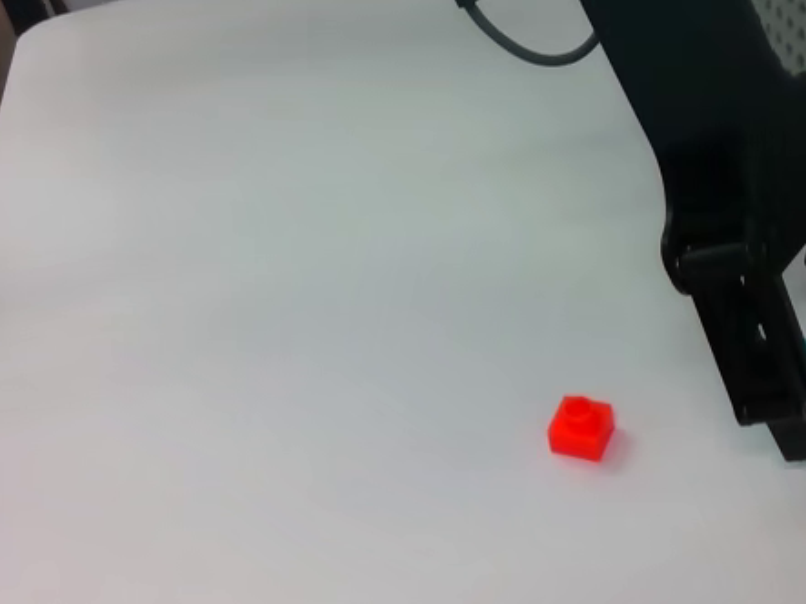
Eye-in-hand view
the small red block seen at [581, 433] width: 0.02 m
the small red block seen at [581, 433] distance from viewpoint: 0.33 m
